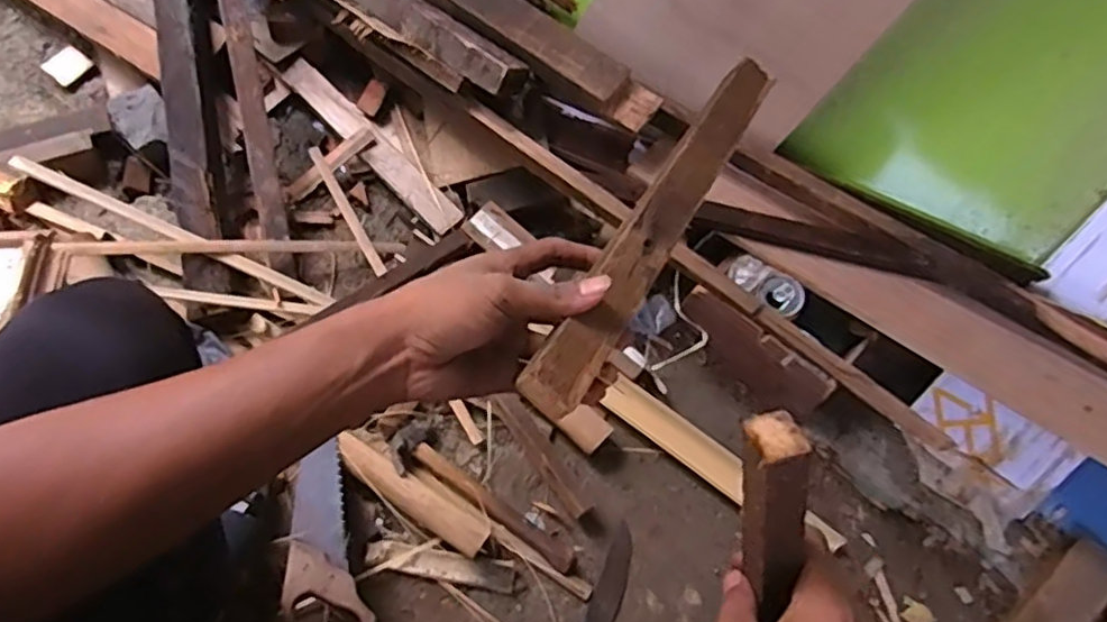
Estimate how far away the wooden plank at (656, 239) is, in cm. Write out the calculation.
Edge pixels: (764, 71), (537, 411)
True size ~ 26.4 cm
Size in pixels = sqrt((764 - 537)**2 + (411 - 71)**2) = 409 px
Focal length ~ 720 px
Depth = focal length * true size / size in pixels = 720 * 26.4 / 409 = 46.5 cm
